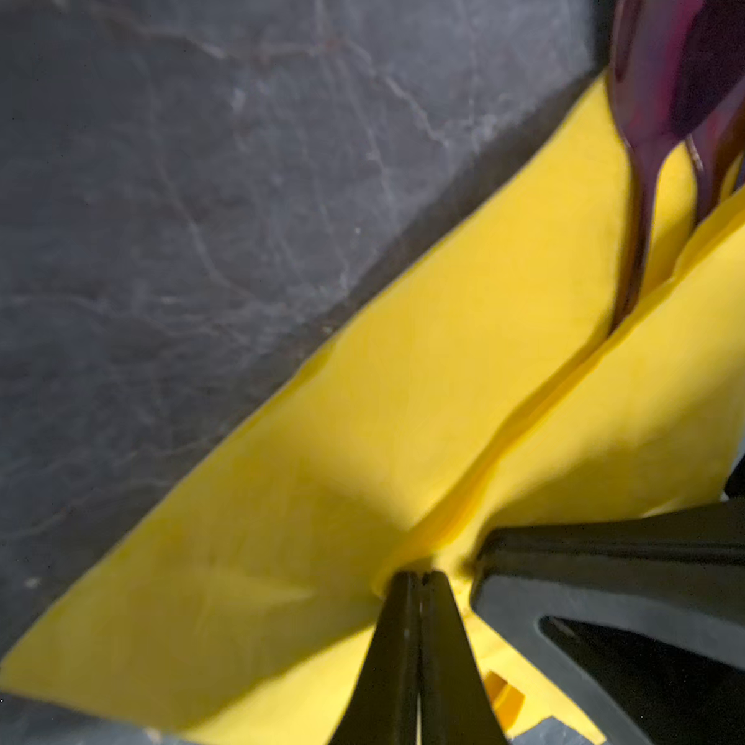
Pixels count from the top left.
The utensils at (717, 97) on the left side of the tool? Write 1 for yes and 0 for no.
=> 0
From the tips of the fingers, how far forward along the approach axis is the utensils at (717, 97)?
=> Roughly 1.3 in ahead of the tips.
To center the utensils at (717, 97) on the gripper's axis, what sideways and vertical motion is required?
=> The gripper should go 2.4 in right and 3.7 in up.
